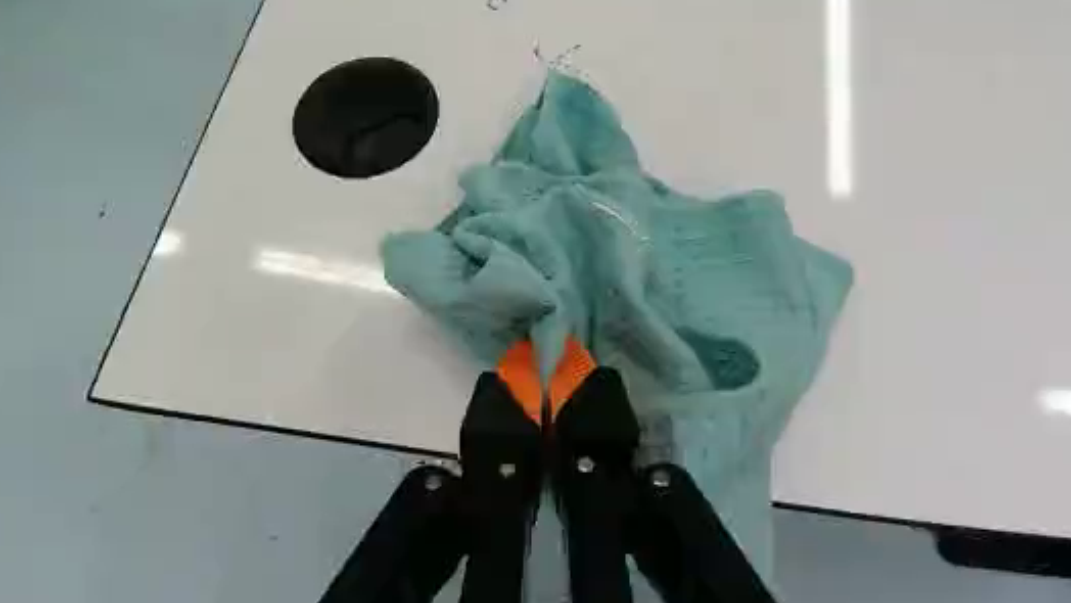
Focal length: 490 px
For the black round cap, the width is 8.9 centimeters.
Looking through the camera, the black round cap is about 29.9 centimeters away.
